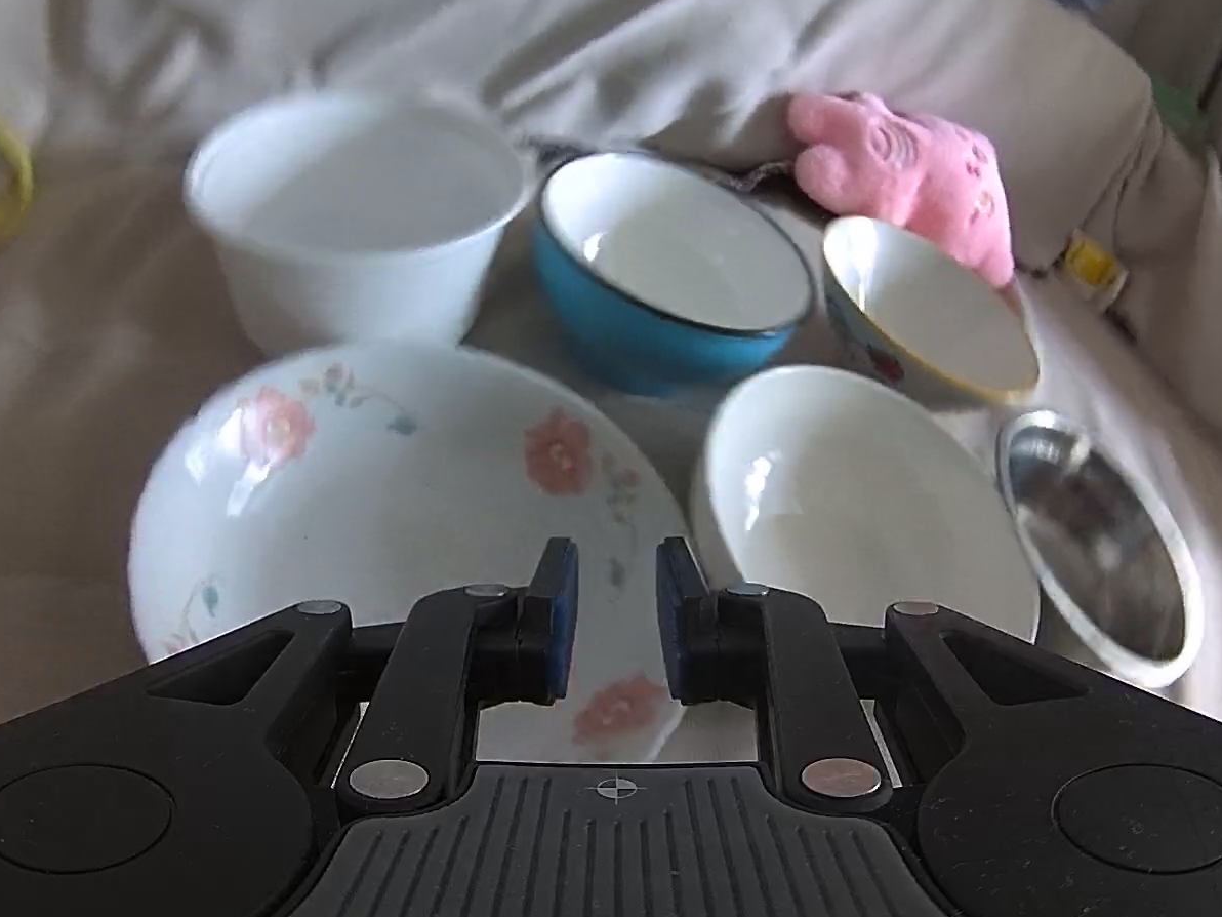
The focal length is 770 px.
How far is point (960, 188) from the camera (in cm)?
61.0
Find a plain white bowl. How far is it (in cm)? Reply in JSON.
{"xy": [352, 213], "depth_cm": 34.5}
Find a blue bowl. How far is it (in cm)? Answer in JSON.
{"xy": [670, 283], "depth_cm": 40.3}
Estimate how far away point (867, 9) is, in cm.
54.6
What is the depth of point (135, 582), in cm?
20.5
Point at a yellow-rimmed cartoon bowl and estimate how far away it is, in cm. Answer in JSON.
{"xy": [915, 320], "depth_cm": 47.1}
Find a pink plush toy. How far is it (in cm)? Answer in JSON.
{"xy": [927, 176], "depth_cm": 59.5}
